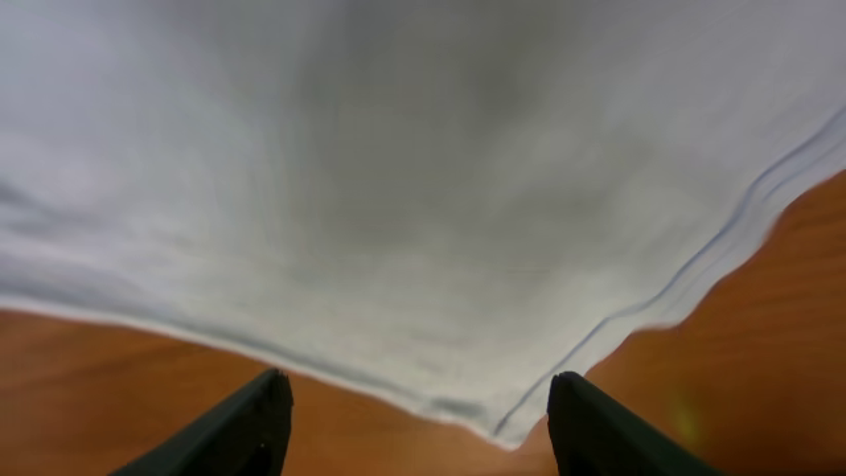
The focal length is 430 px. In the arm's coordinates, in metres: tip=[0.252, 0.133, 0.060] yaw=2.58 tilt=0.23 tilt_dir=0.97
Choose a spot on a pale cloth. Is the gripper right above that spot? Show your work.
Pale cloth: pixel (391, 193)
Where the gripper would land: (422, 214)
Offset right in the image: about -0.010 m
Offset up in the image: about 0.009 m
Image right, in the arm's axes = (cos(yaw), sin(yaw)) = (cos(2.58), sin(2.58)) = (-0.846, 0.533)
Image up, in the arm's axes = (-sin(yaw), cos(yaw)) = (-0.533, -0.846)
Move = offset right * image right + offset up * image up = -0.010 * (-0.846, 0.533) + 0.009 * (-0.533, -0.846) = (0.004, -0.013) m
Goal = tip + move = (0.252, 0.133) + (0.004, -0.013) = (0.256, 0.120) m
Distance to move = sqrt(0.004^2 + (-0.013)^2) = 0.014 m
Lined up (within 0.02 m)? 0.014 < 0.02, so yes
